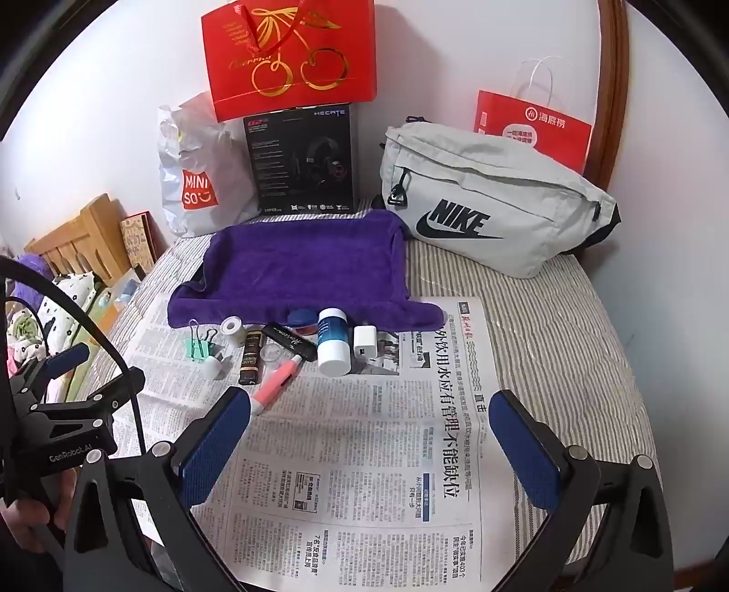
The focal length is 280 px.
### How far off is pixel (298, 160) from whoever took this picture? Roughly is fine.
about 19 inches

### Identify the one closer to the camera: pixel (384, 538) or pixel (366, 302).
pixel (384, 538)

### What's the range from the camera to pixel (549, 230)? Roughly is fine.
about 13 inches

### depth from camera for pixel (543, 257)
Roughly is fine.
about 15 inches

